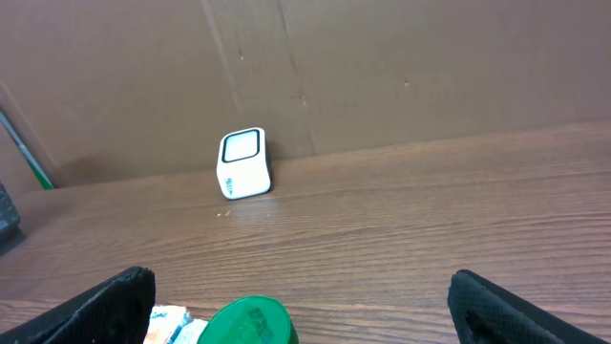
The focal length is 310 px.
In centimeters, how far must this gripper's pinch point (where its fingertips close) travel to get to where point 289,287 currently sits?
26.0

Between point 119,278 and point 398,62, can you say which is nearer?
point 119,278

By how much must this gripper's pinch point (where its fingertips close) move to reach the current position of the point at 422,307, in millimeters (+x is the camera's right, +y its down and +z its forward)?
(108, 88, 183)

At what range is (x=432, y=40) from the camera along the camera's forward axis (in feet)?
1.640

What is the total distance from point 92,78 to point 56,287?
18.64 inches

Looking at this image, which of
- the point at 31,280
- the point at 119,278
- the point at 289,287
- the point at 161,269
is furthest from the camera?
the point at 31,280

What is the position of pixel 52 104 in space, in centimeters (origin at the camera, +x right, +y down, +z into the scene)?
(-62.9, -16.6, 76.9)

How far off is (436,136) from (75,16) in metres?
0.766

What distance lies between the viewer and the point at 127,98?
700 millimetres

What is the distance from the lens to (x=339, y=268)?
346 millimetres

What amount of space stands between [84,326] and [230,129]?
2.050ft

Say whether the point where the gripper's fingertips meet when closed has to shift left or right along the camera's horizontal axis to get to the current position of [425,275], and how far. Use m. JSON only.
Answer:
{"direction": "right", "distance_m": 0.122}

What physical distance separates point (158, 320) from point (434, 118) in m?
0.520

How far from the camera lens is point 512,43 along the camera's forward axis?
47.6cm

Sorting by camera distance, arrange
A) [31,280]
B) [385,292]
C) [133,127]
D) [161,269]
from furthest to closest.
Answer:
[133,127] > [31,280] > [161,269] > [385,292]

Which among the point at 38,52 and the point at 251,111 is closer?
the point at 251,111

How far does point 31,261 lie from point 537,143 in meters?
0.861

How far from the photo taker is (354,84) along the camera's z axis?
1.848ft

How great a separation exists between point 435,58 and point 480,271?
360 millimetres

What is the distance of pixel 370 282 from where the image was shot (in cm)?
31.7

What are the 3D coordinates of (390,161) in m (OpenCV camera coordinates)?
(0.154, -0.017, 0.541)

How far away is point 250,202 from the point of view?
53.0 cm

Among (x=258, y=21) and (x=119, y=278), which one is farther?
(x=258, y=21)

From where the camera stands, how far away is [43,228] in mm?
649

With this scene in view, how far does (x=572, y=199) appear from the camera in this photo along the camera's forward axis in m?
0.352

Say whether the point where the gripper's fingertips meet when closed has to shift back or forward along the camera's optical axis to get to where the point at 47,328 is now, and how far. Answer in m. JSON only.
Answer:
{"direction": "back", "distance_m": 0.036}

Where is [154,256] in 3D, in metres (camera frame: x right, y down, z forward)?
(-0.219, 0.127, 0.455)
